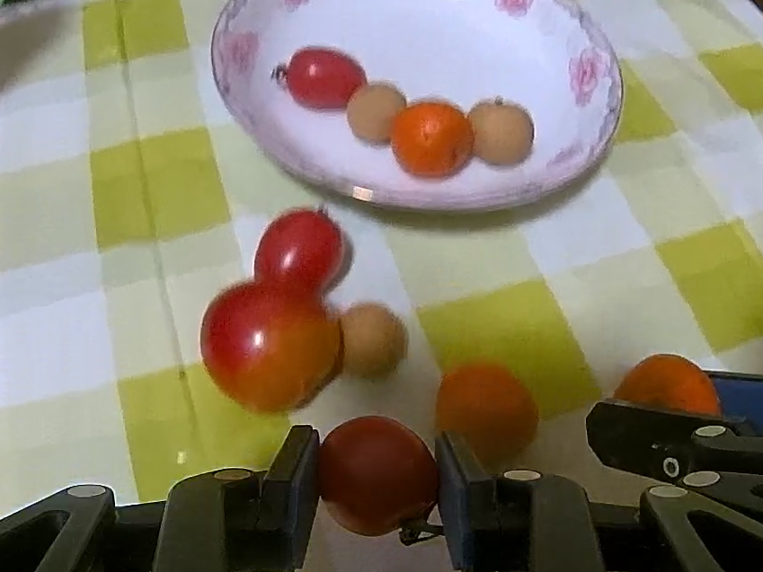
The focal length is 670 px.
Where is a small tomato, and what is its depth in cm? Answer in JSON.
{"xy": [300, 248], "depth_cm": 23.0}
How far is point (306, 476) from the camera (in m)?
0.127
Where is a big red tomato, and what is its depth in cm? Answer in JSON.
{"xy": [270, 346], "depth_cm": 19.5}
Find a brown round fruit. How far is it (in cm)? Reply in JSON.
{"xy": [373, 340], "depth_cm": 22.2}
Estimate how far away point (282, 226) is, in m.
0.233
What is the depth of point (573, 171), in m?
0.249
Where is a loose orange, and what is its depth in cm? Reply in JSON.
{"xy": [485, 409], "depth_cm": 20.5}
